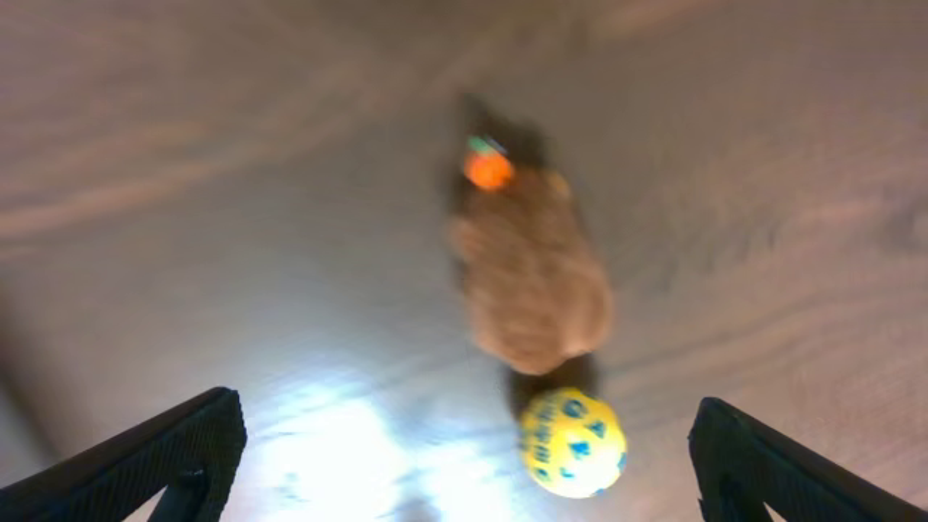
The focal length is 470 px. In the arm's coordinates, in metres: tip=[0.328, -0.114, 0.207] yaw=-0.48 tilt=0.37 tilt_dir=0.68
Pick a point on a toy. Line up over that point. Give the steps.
Toy: pixel (572, 444)
Where the gripper would land: (410, 283)
Offset right in the image ≈ 0.091 m
Offset up in the image ≈ -0.088 m
Image right, in the arm's axes = (cos(yaw), sin(yaw)) = (cos(-0.48), sin(-0.48)) = (0.887, -0.462)
Image up, in the arm's axes = (-sin(yaw), cos(yaw)) = (0.462, 0.887)
Move = offset right × image right + offset up × image up = 0.091 × (0.887, -0.462) + (-0.088) × (0.462, 0.887) = (0.040, -0.120) m
Target = tip + move = (0.328, -0.114) + (0.040, -0.120) = (0.368, -0.234) m
Length of the move = √(0.040² + (-0.120)²) = 0.126 m
Lined up before moving (within 0.02 m)? 0.126 ≥ 0.02, so no
